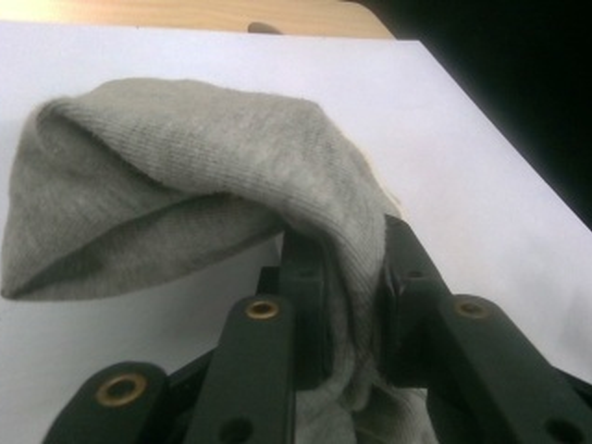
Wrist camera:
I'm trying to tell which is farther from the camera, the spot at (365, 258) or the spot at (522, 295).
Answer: the spot at (522, 295)
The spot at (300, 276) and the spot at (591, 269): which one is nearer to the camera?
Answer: the spot at (300, 276)
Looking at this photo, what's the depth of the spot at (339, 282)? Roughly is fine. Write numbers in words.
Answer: nine centimetres
